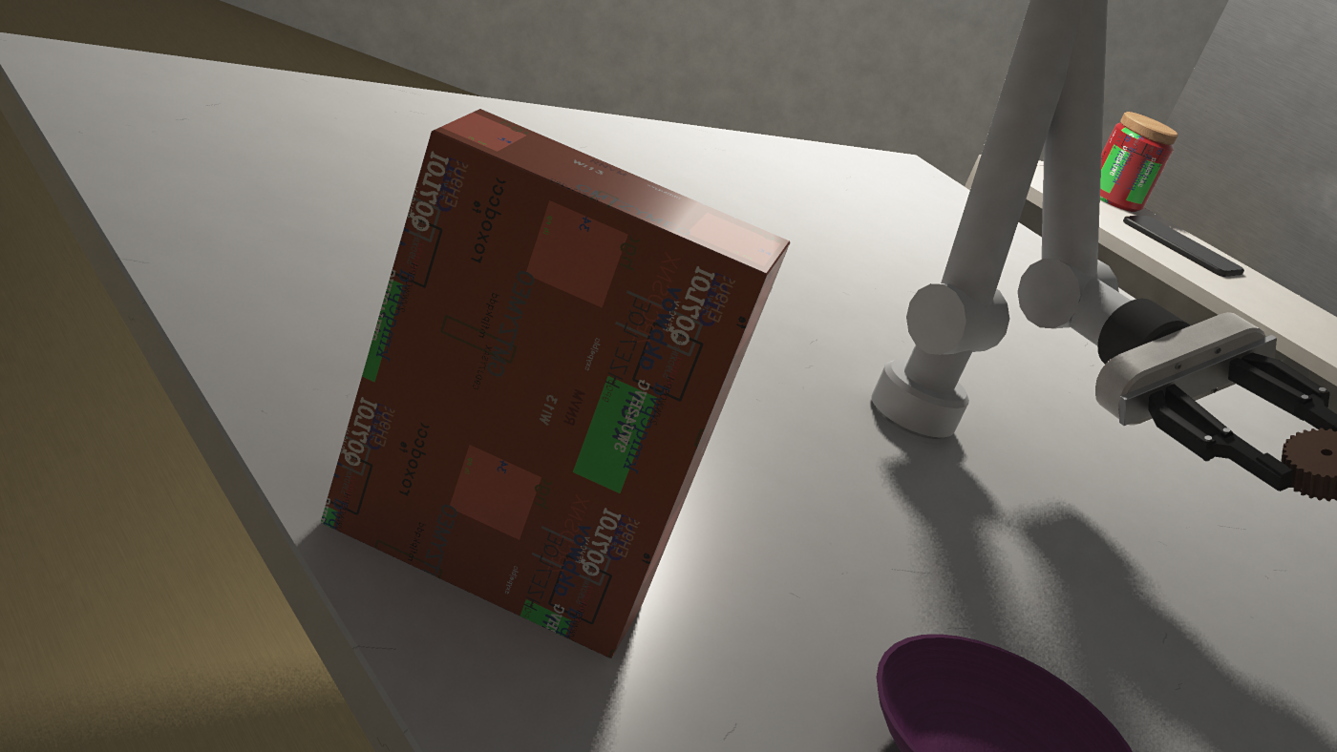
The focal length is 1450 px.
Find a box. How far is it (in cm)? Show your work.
Location: (545, 375)
Edges: (448, 583), (618, 168)
Size in the image = √((618 − 448)² + (583 − 168)²) = 448 px
True size ≈ 23.2 cm
Distance = focal length × true size ÷ size in the image = 1450 × 23.2 ÷ 448 = 75.1 cm
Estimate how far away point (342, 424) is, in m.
0.855
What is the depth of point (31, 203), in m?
2.512
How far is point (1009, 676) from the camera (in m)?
0.814
